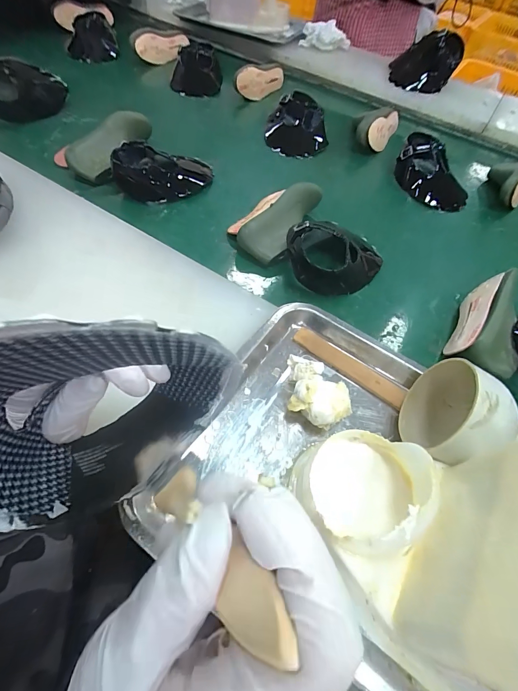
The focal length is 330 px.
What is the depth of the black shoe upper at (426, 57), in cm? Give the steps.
Edges: (396, 87), (459, 35)
True size ≈ 20.9 cm
Size in pixels = √((459 - 396)² + (87 - 35)²) = 82 px
Distance = focal length × true size / size in pixels = 330 × 20.9 / 82 = 84.1 cm
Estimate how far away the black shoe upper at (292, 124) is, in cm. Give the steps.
Edges: (296, 90), (296, 158)
True size ≈ 14.9 cm
Size in pixels = 158 - 90 = 68 px
Distance = focal length × true size / size in pixels = 330 × 14.9 / 68 = 72.3 cm
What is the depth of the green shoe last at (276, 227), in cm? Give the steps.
Edges: (317, 186), (249, 255)
True size ≈ 16.2 cm
Size in pixels = √((317 - 249)² + (255 - 186)²) = 97 px
Distance = focal length × true size / size in pixels = 330 × 16.2 / 97 = 55.1 cm
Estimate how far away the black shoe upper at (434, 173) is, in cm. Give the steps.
Edges: (414, 132), (453, 212)
True size ≈ 17.9 cm
Size in pixels = √((453 - 414)² + (212 - 132)²) = 89 px
Distance = focal length × true size / size in pixels = 330 × 17.9 / 89 = 66.4 cm
